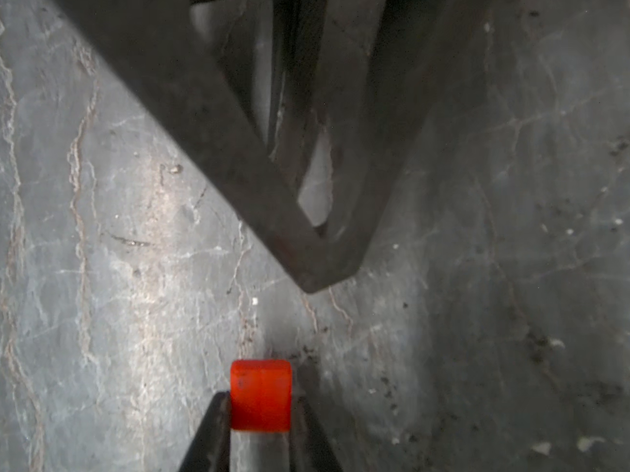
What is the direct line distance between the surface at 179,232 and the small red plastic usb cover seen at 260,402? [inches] I get 2.3 inches.
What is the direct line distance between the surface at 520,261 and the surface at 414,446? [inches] I get 2.6 inches.
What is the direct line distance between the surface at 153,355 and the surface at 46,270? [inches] I get 2.0 inches.
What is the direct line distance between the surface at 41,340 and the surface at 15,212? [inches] I get 1.8 inches.
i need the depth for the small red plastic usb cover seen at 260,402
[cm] Estimated at 9.1 centimetres.
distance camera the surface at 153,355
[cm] 10.8 centimetres, roughly.
